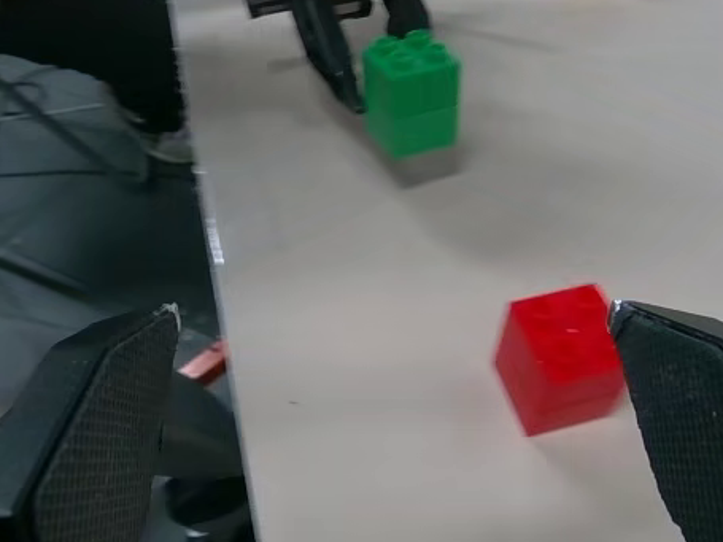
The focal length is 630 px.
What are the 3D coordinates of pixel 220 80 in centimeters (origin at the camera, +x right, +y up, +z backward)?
(-7.6, 10.3, -33.3)

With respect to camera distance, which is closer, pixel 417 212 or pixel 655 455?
pixel 655 455

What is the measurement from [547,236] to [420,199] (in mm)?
55

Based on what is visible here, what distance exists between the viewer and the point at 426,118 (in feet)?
0.848

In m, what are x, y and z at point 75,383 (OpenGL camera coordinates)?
(-0.031, -0.012, -0.067)

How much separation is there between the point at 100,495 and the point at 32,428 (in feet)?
0.039

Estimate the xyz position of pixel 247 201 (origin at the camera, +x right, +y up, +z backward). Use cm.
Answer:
(-5.1, 3.1, -27.5)

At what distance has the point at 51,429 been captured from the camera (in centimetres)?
6.1

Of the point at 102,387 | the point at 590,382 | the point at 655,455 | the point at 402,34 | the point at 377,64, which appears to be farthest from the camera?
the point at 402,34

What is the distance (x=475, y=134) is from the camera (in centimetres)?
29.8

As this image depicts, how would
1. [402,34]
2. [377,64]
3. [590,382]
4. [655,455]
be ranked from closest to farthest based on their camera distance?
[655,455] < [590,382] < [377,64] < [402,34]

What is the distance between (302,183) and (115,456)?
0.218 meters

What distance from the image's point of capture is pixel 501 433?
0.204 metres

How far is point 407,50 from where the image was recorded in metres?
0.251

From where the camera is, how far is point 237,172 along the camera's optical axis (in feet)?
0.943

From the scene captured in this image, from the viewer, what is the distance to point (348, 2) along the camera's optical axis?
31.7cm

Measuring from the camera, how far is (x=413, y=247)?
25.6 cm

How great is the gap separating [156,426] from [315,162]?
21.3cm

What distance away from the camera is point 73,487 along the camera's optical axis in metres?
0.062

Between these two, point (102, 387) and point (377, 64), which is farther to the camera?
point (377, 64)

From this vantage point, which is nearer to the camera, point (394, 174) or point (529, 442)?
point (529, 442)

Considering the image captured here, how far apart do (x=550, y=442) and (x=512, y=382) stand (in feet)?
0.072

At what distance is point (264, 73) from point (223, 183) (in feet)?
0.279
